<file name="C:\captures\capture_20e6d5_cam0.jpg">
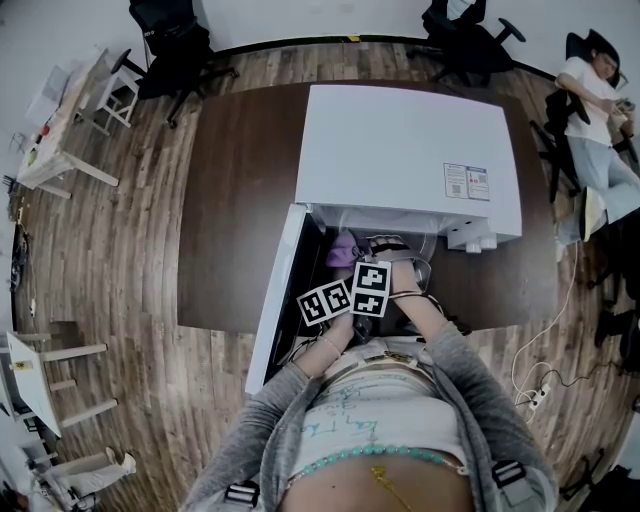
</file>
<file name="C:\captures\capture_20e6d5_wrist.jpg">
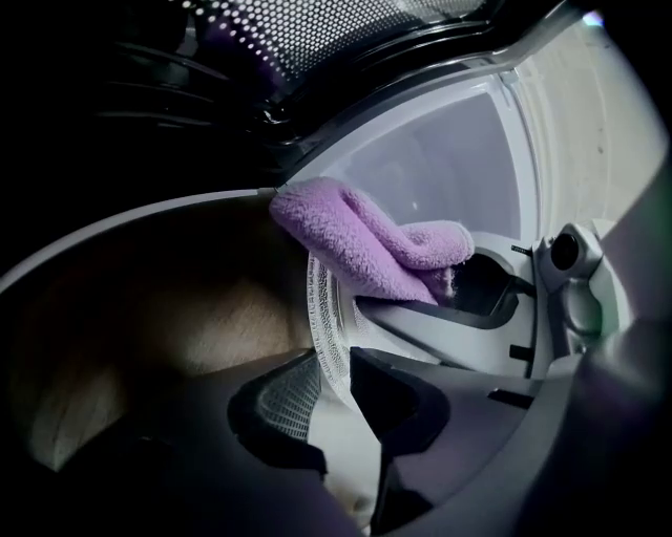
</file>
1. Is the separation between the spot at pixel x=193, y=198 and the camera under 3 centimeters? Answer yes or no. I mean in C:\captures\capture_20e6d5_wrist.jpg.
No.
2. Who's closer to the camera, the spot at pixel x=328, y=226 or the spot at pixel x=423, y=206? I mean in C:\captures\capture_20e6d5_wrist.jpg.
spot at pixel x=328, y=226
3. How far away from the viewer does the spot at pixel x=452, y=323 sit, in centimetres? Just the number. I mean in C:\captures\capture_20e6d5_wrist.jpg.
7.9
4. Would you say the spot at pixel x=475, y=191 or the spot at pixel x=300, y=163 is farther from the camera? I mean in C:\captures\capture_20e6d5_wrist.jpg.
spot at pixel x=475, y=191
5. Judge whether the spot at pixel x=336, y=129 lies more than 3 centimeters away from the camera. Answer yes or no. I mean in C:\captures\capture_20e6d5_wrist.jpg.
Yes.
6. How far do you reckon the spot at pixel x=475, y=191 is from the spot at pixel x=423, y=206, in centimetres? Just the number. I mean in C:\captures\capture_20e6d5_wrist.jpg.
14.3
